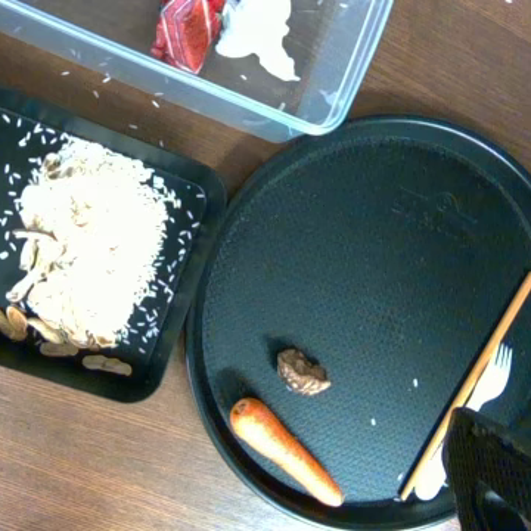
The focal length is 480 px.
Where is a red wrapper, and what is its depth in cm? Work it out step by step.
Location: (183, 27)
Endpoints: (158, 25), (216, 38)
Span in pixels = sqrt((216 - 158)^2 + (38 - 25)^2) = 59 px
True span: about 4.6 cm
Distance = focal length * true span / span in pixels = 480 * 4.6 / 59 = 37.4 cm
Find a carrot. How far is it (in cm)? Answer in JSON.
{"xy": [260, 428], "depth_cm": 38.9}
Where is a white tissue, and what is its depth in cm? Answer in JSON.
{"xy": [255, 28], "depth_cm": 38.5}
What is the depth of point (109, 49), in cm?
29.0
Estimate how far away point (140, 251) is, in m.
0.387
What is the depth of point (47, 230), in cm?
37.4
